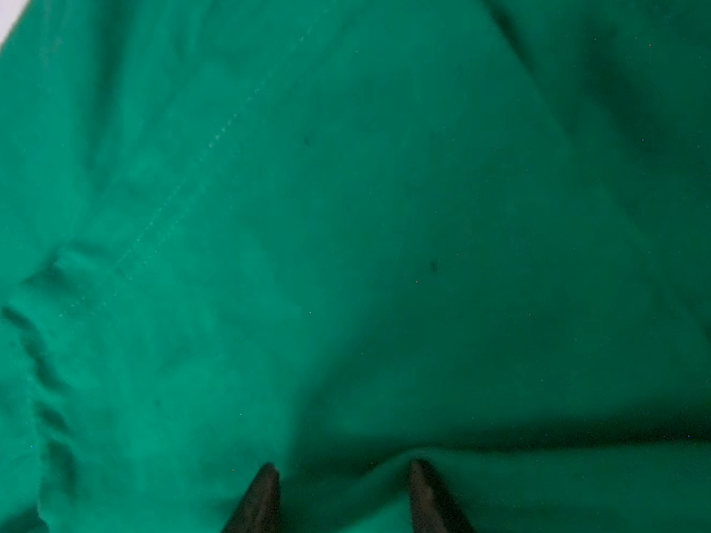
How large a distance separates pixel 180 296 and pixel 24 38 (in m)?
0.098

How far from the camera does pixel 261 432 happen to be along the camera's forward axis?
0.337 feet

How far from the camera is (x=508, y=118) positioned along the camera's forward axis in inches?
3.21

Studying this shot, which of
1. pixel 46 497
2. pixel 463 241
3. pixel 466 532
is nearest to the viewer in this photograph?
pixel 466 532

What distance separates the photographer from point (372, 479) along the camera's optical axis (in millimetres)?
93

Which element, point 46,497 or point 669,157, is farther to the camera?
point 46,497

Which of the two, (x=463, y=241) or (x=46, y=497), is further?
(x=46, y=497)

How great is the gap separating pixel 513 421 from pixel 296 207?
0.242 ft

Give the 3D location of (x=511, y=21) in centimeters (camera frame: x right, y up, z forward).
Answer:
(3.3, 4.9, 7.9)

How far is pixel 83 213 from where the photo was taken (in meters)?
0.116

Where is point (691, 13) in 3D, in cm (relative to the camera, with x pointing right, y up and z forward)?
(6.3, 4.5, 7.1)

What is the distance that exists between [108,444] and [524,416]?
0.128m

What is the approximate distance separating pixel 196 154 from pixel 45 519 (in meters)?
0.136

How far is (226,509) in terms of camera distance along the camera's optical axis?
10.6cm

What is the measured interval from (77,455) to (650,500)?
167mm

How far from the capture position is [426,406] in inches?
3.55

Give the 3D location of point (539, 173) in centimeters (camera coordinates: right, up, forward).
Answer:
(4.1, 1.9, 8.2)

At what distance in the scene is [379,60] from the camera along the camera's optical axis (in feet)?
0.285

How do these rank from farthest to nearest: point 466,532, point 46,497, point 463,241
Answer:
1. point 46,497
2. point 463,241
3. point 466,532

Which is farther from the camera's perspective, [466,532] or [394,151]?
[394,151]

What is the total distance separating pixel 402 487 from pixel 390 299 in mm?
45

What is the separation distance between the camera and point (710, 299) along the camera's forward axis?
0.249 feet

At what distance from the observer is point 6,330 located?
5.04 inches
